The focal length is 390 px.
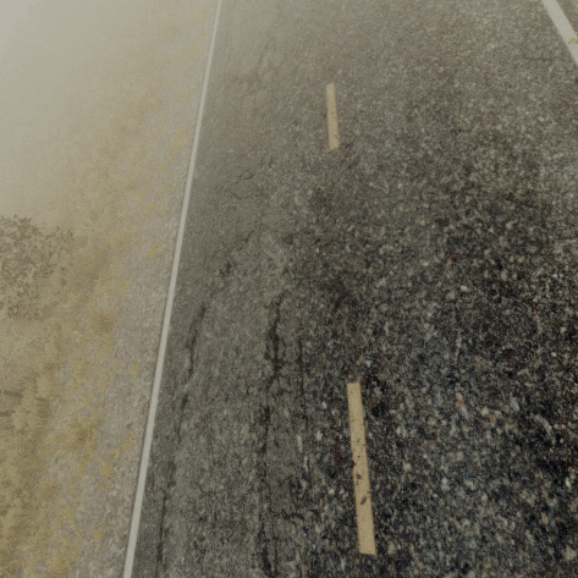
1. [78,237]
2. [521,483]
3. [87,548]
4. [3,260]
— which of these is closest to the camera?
[521,483]

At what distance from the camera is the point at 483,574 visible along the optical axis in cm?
397

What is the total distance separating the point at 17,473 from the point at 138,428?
2712 millimetres

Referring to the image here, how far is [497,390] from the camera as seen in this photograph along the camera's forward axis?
4444mm

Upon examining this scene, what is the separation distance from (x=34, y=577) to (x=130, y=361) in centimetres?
377

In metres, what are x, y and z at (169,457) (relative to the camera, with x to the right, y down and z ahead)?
(-1.88, 2.60, 6.19)

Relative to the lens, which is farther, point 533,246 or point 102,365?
point 102,365

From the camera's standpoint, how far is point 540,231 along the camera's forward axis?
4.86m

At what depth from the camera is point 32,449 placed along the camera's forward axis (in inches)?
320

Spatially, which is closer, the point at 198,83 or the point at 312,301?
the point at 312,301

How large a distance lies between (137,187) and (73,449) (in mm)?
6419

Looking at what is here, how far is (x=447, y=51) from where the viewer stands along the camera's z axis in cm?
657

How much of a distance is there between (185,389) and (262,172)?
428 cm

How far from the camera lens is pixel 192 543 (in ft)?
17.9

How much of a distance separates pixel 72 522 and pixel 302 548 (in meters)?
4.50

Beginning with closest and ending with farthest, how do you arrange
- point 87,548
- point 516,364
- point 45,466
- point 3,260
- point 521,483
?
point 521,483 → point 516,364 → point 87,548 → point 45,466 → point 3,260

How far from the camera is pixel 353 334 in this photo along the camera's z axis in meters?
5.42

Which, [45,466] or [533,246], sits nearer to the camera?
[533,246]

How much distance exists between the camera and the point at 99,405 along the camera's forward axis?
756cm

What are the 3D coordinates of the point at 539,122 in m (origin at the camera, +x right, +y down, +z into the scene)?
(3.39, -2.28, 5.39)

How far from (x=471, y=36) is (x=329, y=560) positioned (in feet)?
26.0

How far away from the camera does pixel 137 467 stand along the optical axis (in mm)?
6590

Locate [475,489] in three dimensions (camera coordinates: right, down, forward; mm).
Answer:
(1855, 1987, 4219)
